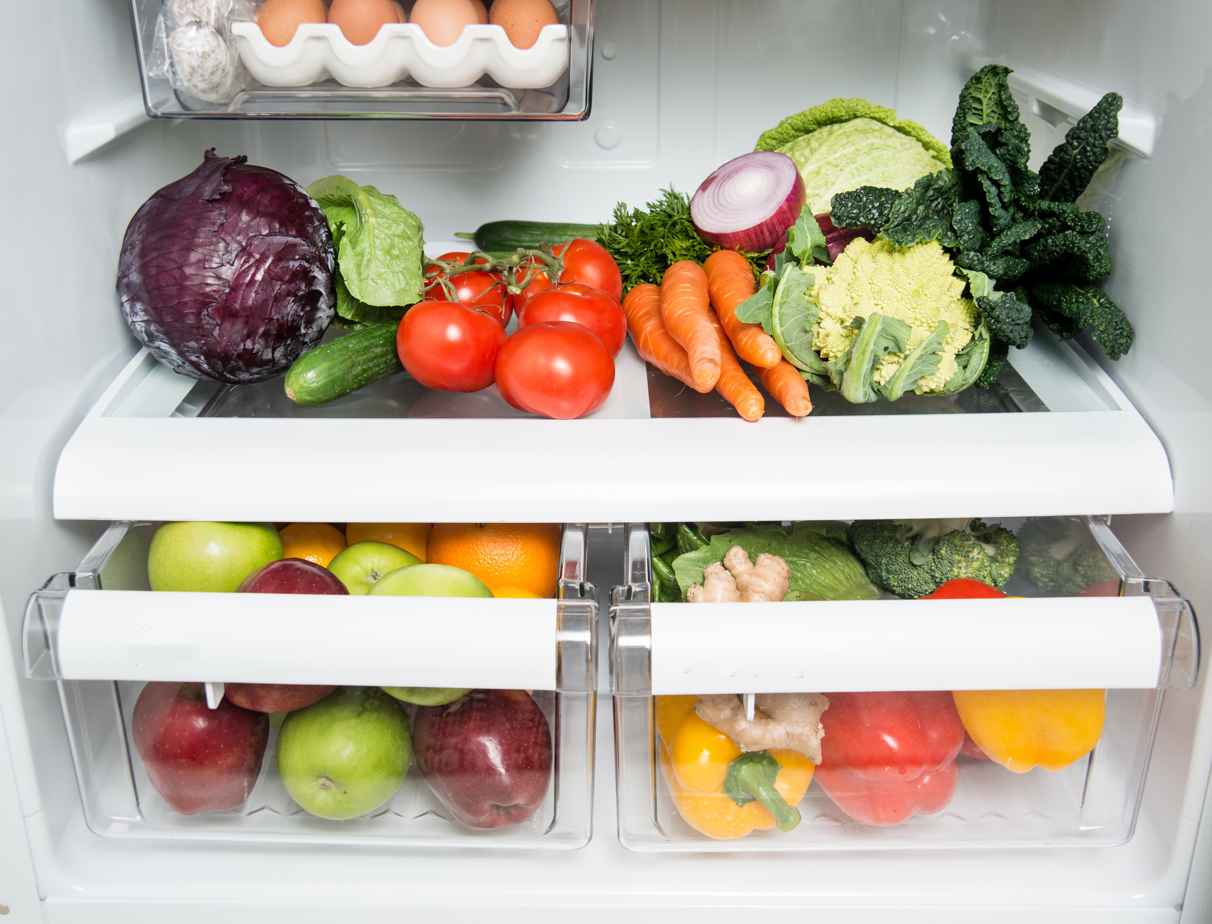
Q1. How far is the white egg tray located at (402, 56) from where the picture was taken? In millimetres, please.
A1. about 731 millimetres

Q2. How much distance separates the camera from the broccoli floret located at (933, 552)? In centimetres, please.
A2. about 70.3 centimetres

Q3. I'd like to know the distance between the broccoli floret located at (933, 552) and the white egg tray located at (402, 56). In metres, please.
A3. about 0.457 metres

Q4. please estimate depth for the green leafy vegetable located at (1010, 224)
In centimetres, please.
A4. about 72.1 centimetres

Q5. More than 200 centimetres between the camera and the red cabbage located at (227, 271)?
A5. nope

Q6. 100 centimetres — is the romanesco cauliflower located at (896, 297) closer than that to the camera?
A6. yep

